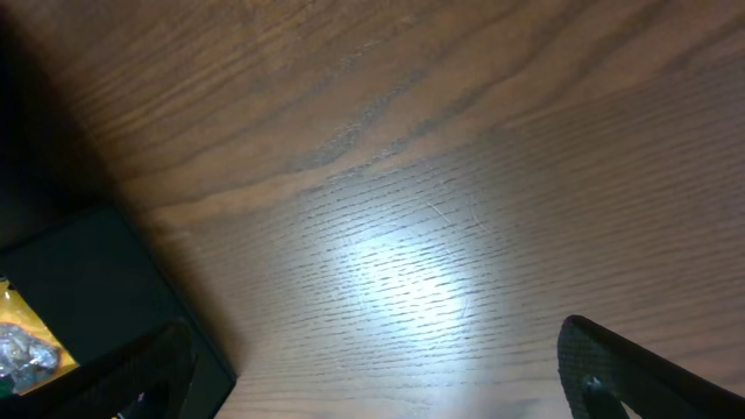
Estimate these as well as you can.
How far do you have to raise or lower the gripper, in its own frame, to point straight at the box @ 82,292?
down: 7 centimeters
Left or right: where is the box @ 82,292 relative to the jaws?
left
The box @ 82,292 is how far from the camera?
22 centimeters
